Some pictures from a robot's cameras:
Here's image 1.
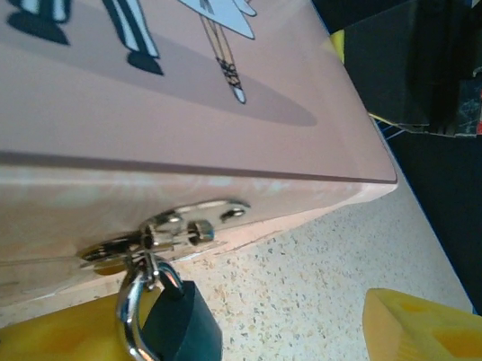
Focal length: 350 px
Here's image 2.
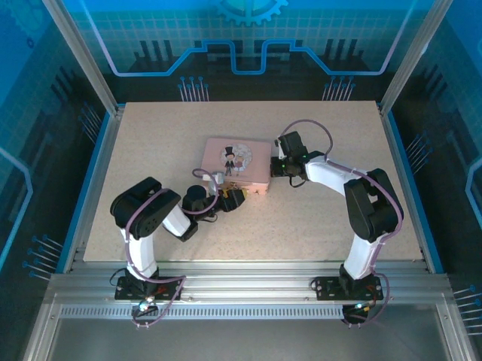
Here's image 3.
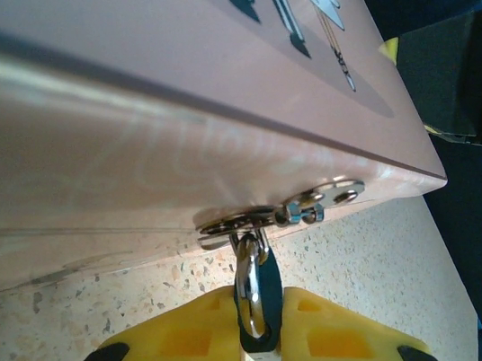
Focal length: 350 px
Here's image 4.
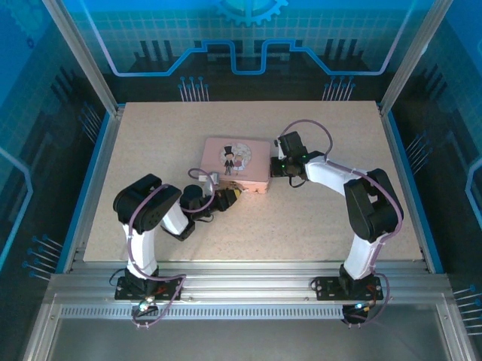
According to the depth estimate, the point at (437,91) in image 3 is 0.170 metres from the camera.
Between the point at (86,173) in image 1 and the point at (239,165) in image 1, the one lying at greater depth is the point at (239,165) in image 1.
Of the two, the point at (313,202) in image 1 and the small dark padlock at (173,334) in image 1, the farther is the point at (313,202) in image 1.
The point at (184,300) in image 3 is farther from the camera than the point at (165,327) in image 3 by 0.055 metres.
